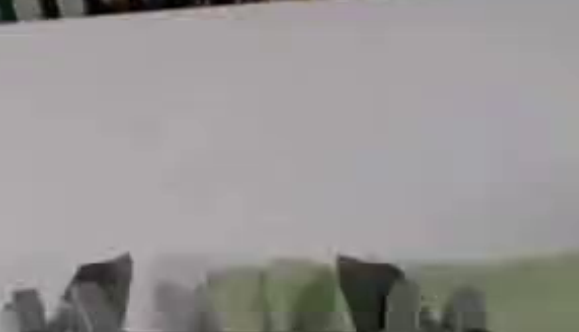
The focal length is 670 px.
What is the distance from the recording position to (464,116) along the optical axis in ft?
1.051

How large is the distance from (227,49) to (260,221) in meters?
0.128

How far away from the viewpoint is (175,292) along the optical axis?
0.787 feet

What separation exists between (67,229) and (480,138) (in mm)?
182

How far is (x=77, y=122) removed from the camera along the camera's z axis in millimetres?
311

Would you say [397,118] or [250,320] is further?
[397,118]

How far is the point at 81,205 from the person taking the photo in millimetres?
271

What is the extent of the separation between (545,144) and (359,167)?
8.2cm

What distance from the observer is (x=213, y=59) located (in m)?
0.353

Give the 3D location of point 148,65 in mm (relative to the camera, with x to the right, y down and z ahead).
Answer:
(-75, -53, 347)

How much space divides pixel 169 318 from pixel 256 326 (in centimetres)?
3.0

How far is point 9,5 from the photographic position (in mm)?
1067

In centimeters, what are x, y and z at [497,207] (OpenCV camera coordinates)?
(7.9, 1.6, 27.6)

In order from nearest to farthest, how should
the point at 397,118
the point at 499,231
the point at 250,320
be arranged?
the point at 250,320 < the point at 499,231 < the point at 397,118

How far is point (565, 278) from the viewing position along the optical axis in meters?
0.251

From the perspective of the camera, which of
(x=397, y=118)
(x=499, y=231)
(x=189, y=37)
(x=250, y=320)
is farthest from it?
(x=189, y=37)

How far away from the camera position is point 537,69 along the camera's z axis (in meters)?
0.350

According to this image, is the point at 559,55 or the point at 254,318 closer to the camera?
the point at 254,318

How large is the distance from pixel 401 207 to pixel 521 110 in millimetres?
89

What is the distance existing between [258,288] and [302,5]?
212mm

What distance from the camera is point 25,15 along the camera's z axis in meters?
1.075

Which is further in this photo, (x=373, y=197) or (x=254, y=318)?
(x=373, y=197)

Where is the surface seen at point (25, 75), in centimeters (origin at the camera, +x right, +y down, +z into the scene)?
(-14.2, -4.8, 34.0)
